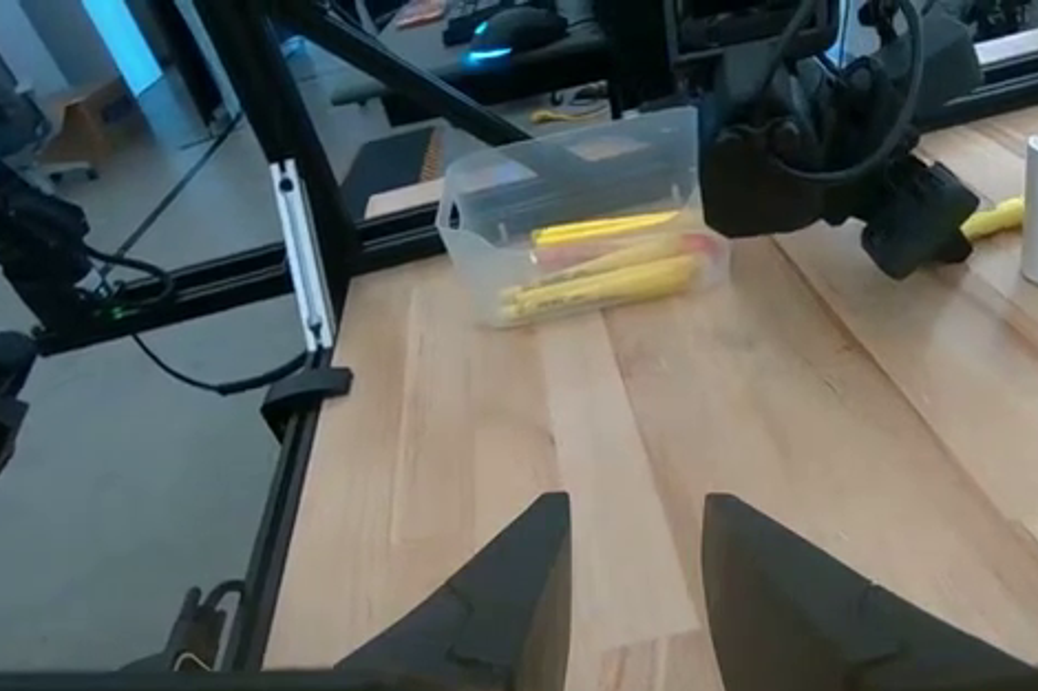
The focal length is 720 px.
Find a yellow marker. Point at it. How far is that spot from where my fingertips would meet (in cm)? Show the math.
Where the fingertips would meet: at (644, 523), depth ≈ 10.9 cm
Yellow marker: at (652, 279), depth ≈ 48.6 cm
Ahead = object depth - fingertip depth = 48.6 - 10.9 = 37.7 cm
Right of the fingertips ≈ 4.2 cm
Down from the fingertips ≈ -10.1 cm
Straight-line distance = sqrt(ahead^2 + right^2 + down^2) = sqrt(37.7^2 + 4.2^2 + (-10.1)^2) = 39.3 cm
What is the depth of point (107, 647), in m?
1.467
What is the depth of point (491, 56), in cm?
85.1
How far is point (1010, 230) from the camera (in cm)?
46.7
